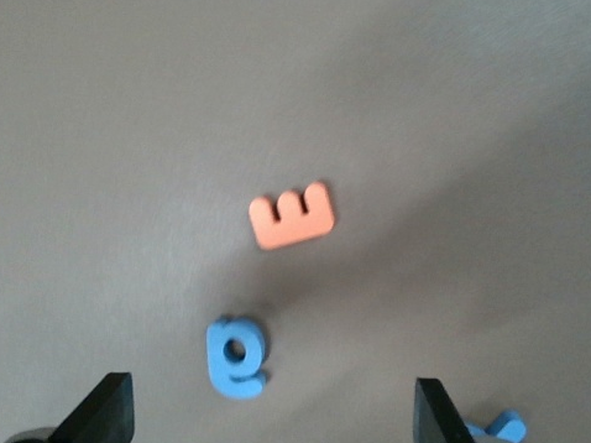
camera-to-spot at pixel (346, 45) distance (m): 0.187
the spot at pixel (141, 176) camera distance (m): 0.206
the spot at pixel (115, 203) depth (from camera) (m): 0.209
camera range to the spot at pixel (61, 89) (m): 0.205
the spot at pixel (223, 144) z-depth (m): 0.199
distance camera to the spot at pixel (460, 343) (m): 0.198
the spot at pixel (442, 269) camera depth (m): 0.195
